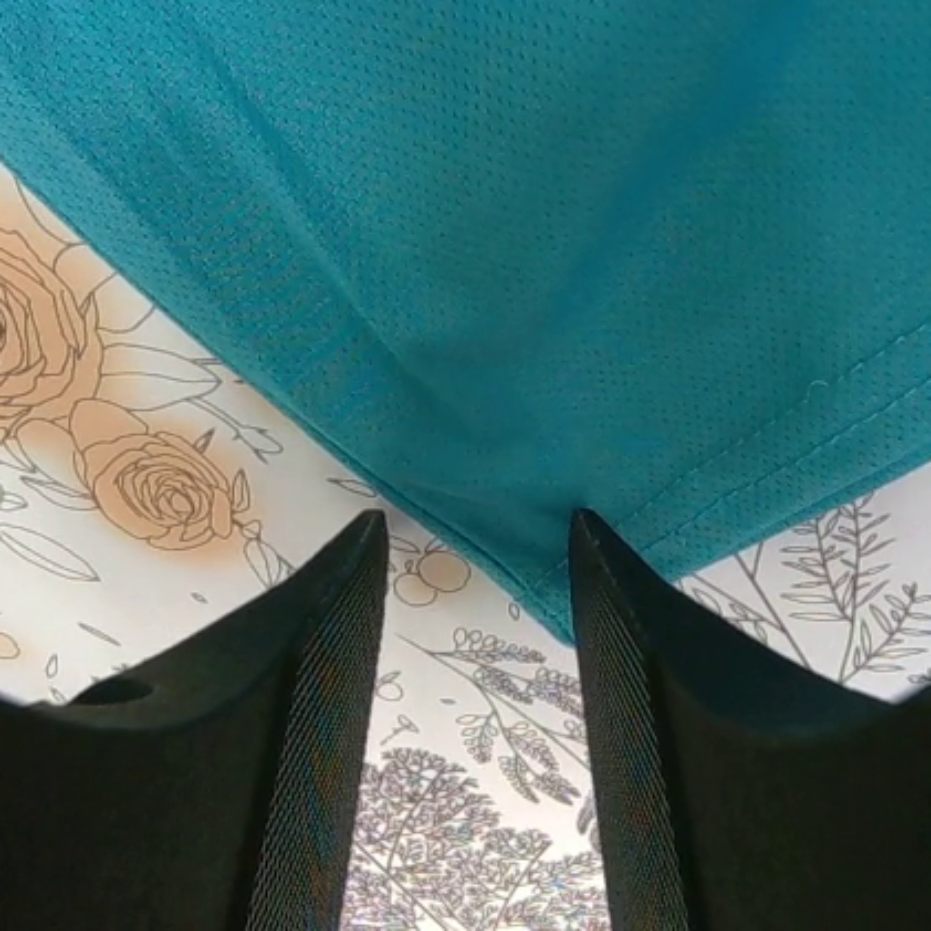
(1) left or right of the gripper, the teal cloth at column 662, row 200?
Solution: right
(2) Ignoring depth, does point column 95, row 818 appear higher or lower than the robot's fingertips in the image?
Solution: lower
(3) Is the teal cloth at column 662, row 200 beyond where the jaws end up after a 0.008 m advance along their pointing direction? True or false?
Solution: true
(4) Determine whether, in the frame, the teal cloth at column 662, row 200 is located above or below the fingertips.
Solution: above
